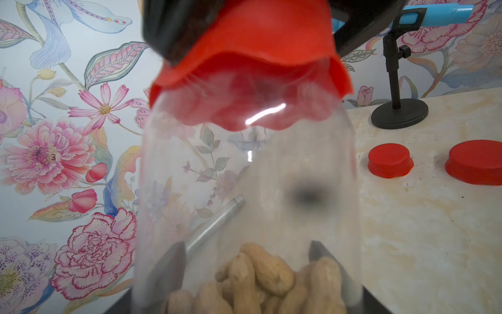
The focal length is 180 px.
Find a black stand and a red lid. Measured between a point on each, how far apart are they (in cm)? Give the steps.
Black stand: at (400, 113), depth ≈ 43.9 cm
Red lid: at (391, 161), depth ≈ 33.6 cm
Difference in the image plane ≈ 15.1 cm
Depth difference = 43.9 - 33.6 = 10.3 cm
Straight-line distance = √(difference in the image plane² + depth difference²) = √(15.1² + 10.3²) = 18.3 cm
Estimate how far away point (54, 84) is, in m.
0.310
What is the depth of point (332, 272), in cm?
4.8
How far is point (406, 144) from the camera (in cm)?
38.4
